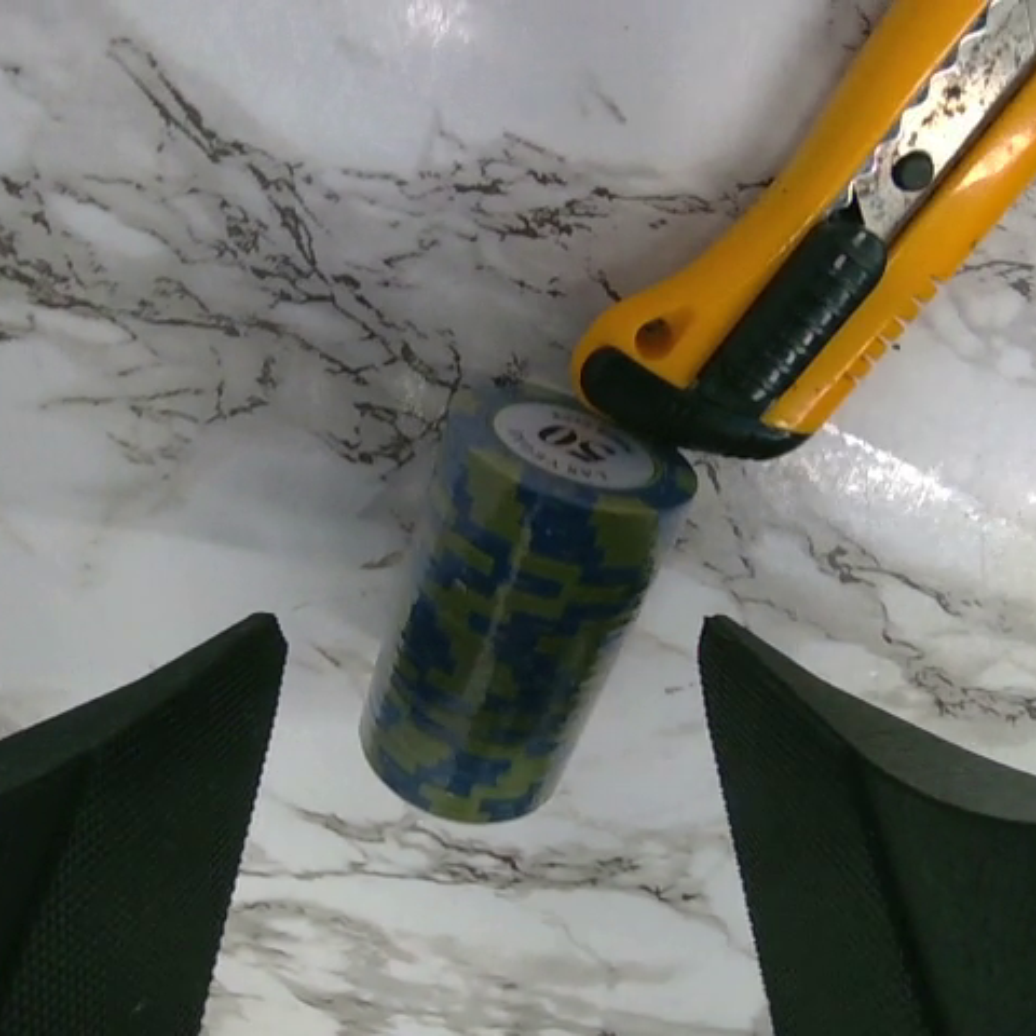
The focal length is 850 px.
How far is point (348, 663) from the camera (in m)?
0.180
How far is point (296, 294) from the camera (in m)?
0.142
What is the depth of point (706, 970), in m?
0.227
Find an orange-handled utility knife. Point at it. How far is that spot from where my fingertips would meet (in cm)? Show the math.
Where the fingertips would meet: at (489, 636), depth ≈ 14.9 cm
Orange-handled utility knife: at (739, 355), depth ≈ 12.5 cm
Forward = object depth - fingertip depth = 12.5 - 14.9 = -2.4 cm
Right of the fingertips ≈ 3.8 cm
Down from the fingertips ≈ -4.4 cm
Straight-line distance = √(forward² + right² + down²) = √((-2.4)² + 3.8² + (-4.4)²) = 6.3 cm
